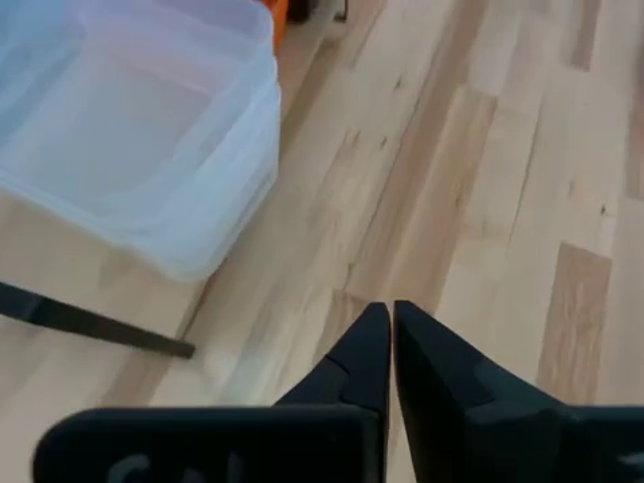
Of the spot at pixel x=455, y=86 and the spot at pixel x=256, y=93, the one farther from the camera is the spot at pixel x=455, y=86.
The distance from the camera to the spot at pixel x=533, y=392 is 6.0cm.
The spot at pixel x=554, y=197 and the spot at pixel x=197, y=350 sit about 34.2cm from each other.
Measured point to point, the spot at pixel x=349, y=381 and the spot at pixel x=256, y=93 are 23.6cm apart.
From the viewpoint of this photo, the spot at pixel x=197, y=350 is 33.3cm away.
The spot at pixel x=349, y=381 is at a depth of 6.5cm.
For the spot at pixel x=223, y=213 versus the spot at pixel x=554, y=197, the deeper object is the spot at pixel x=554, y=197.
